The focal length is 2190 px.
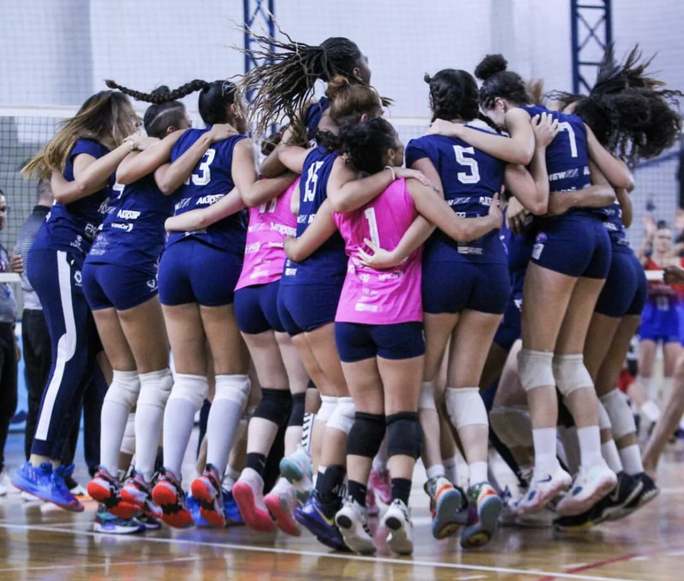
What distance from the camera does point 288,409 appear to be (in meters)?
9.66

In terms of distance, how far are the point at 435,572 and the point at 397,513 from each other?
0.52 metres

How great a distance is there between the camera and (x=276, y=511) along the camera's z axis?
29.0ft

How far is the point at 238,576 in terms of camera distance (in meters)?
7.64

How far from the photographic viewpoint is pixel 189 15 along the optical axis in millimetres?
19781

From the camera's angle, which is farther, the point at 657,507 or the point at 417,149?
the point at 657,507

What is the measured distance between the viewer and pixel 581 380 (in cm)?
948

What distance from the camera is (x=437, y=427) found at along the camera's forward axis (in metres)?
8.72

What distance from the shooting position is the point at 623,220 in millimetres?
10445

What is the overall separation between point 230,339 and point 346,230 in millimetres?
1331

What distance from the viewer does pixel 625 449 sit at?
10.2 metres

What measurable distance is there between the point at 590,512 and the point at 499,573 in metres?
2.24

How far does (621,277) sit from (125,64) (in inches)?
410

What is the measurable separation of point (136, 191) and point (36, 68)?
9.32 meters

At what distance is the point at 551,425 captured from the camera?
9.21 m

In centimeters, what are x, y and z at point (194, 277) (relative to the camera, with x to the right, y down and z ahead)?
(-64, -6, 962)

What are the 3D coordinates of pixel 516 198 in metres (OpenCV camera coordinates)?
(0.73, -0.39, 9.19)

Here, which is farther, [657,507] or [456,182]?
[657,507]

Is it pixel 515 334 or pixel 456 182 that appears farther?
pixel 515 334

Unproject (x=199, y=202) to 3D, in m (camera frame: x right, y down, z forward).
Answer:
(-0.64, -0.40, 9.83)

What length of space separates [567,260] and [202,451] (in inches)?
98.2
